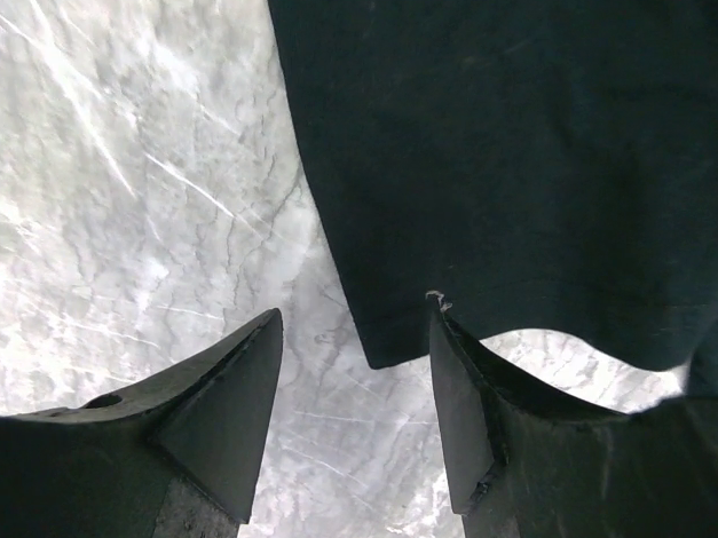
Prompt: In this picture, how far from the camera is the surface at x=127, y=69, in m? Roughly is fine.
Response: Around 0.13 metres

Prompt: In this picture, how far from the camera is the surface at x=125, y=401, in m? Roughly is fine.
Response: Around 0.08 metres

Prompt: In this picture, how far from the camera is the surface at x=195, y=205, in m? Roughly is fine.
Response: Around 0.15 metres

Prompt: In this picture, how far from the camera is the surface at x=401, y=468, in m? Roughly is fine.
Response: Around 0.21 metres

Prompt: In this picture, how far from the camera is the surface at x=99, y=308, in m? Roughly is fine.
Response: Around 0.17 metres

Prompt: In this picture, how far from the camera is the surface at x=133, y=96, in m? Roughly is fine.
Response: Around 0.13 metres

